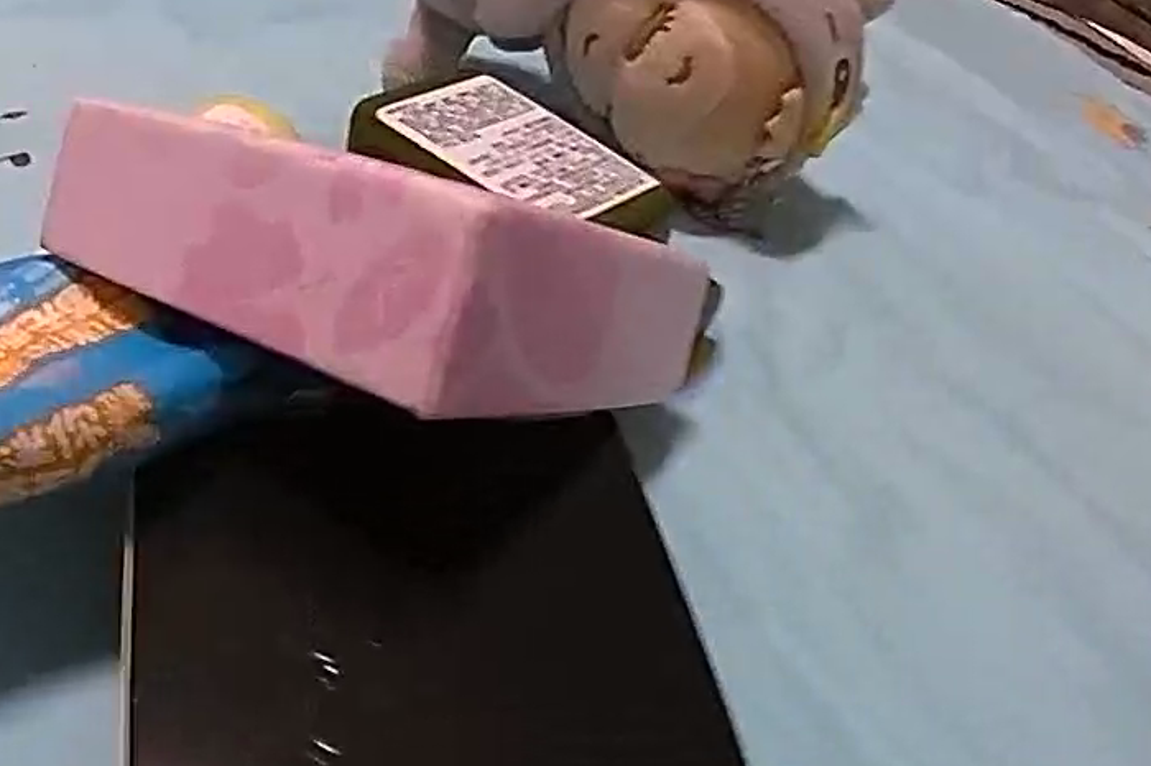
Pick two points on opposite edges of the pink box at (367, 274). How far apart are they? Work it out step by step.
Actual size ≈ 2.4 cm
Edges: (337, 378), (400, 167)
Apparent size = √((400 - 337)² + (378 - 167)²) = 220 px
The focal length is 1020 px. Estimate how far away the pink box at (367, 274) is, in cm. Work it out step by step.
Distance from the camera = focal length × actual size / apparent size = 1020 × 2.4 / 220 = 11.1 cm
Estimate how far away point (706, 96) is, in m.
0.204
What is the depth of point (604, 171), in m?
0.194
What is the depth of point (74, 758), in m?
0.122
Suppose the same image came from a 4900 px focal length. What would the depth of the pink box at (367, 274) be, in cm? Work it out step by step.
Distance from the camera = focal length × actual size / apparent size = 4900 × 2.4 / 220 = 53.5 cm
